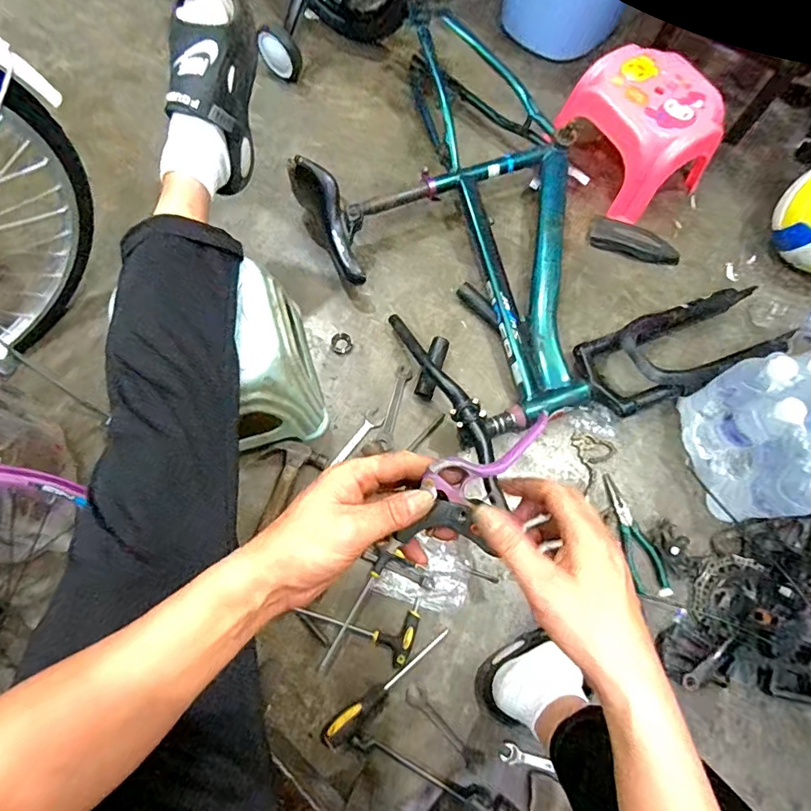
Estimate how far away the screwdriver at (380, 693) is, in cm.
72.0
